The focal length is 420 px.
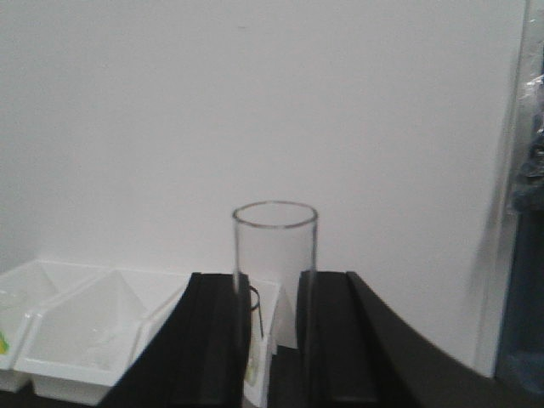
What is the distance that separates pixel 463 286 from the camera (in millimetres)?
655

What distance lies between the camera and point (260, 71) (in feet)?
2.179

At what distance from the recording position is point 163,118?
27.79 inches

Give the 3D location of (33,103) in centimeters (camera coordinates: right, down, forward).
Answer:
(-42.1, -15.6, 74.8)

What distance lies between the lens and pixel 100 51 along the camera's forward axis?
0.709m

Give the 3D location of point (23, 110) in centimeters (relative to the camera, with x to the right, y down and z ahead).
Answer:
(-44.3, -14.5, 75.4)

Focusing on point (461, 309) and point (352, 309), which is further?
point (461, 309)

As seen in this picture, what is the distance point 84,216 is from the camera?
763 millimetres

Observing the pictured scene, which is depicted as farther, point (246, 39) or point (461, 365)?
point (246, 39)

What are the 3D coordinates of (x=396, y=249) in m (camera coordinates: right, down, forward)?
(0.196, 0.092, 0.666)

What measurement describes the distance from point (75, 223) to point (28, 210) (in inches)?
3.81

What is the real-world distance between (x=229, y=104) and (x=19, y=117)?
38.9 cm

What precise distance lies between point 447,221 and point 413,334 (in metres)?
0.611

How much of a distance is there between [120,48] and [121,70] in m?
0.036

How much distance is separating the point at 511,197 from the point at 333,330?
552mm

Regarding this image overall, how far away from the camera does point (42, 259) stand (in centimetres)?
79.5

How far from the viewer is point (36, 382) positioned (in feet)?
1.862

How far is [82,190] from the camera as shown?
0.756 metres

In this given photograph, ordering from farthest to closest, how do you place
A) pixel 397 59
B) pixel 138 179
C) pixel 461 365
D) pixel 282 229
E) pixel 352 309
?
pixel 138 179
pixel 397 59
pixel 282 229
pixel 352 309
pixel 461 365

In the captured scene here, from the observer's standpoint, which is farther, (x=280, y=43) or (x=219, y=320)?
(x=280, y=43)

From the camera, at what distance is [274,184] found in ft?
2.256

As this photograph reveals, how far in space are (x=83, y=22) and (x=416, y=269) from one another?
677mm

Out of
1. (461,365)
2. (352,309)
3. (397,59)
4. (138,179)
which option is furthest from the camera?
(138,179)
